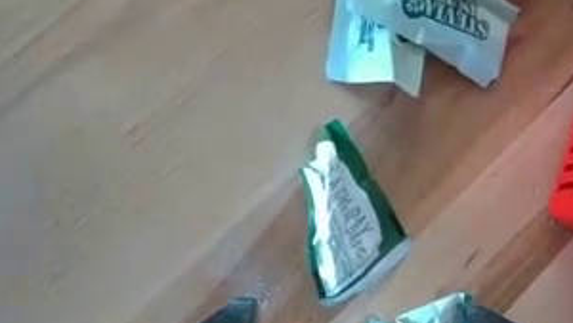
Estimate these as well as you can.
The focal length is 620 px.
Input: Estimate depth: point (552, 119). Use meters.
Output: 0.223 meters
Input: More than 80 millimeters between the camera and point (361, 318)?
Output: yes
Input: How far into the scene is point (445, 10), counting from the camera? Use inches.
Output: 8.0 inches
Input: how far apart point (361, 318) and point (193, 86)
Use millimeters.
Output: 90 millimeters
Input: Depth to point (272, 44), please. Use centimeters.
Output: 19.6 centimeters
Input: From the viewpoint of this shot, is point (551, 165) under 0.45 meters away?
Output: yes
